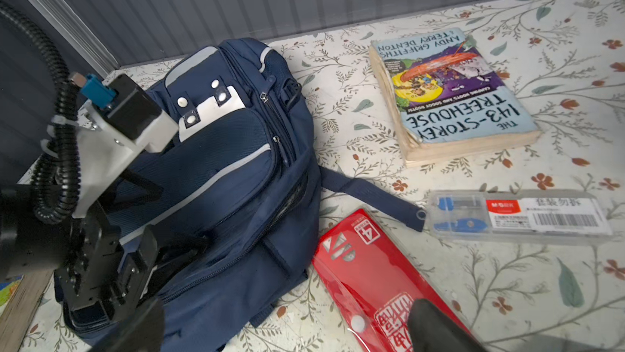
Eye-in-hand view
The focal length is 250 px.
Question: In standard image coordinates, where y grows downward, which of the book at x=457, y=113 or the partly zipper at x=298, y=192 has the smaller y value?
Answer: The book.

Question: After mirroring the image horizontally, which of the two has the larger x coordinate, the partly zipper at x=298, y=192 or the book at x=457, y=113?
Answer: The partly zipper.

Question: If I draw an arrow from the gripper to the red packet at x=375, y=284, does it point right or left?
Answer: Right.

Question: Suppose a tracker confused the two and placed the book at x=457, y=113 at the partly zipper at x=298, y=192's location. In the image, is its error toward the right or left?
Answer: Left.

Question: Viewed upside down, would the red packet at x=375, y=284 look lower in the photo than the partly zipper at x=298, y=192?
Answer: No.

